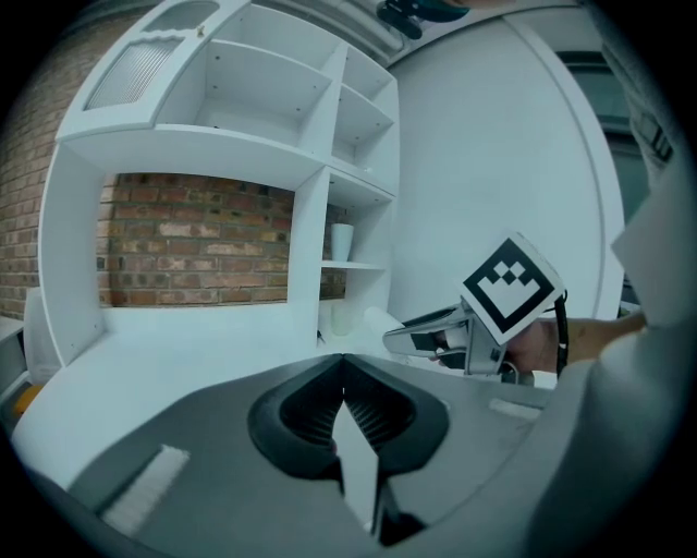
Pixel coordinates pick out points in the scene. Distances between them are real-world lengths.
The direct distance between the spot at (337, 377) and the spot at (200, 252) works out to 643 mm.
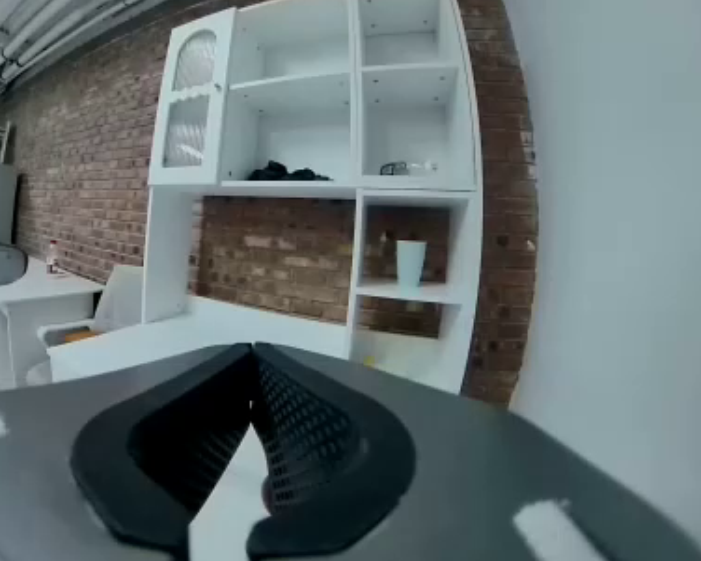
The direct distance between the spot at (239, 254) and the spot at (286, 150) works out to 466 mm.
